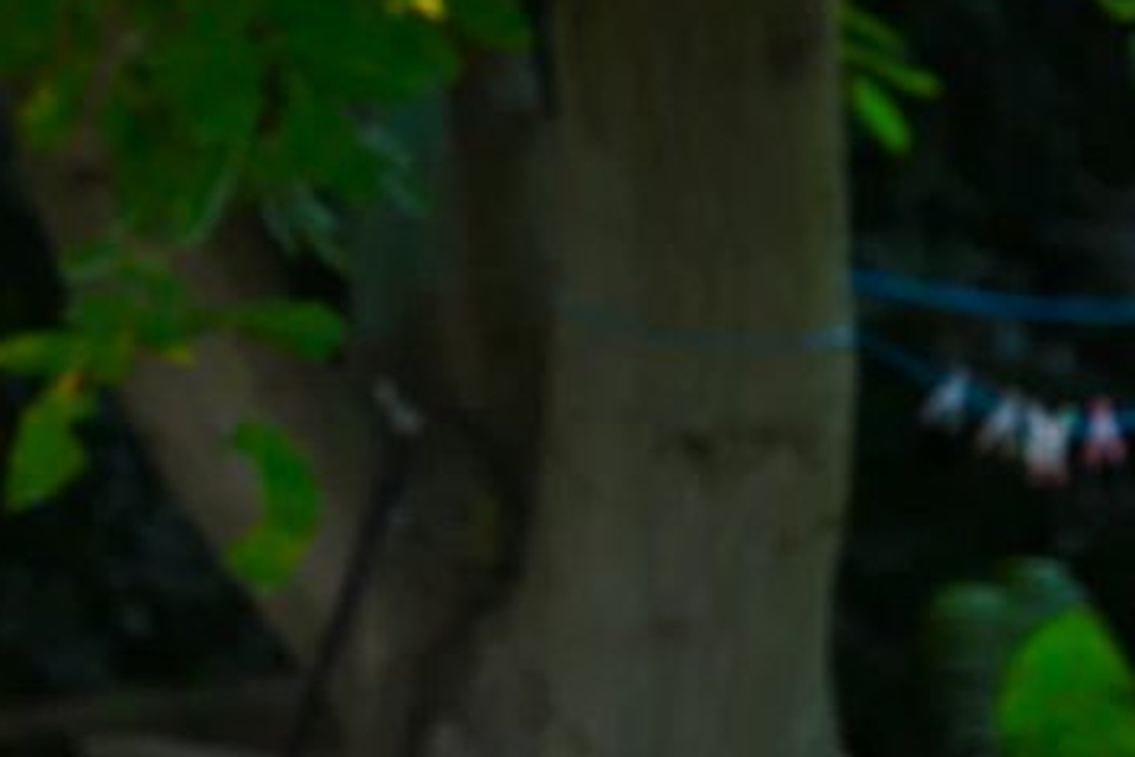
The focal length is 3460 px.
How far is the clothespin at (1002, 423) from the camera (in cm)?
787.5
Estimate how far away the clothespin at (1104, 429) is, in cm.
660.9
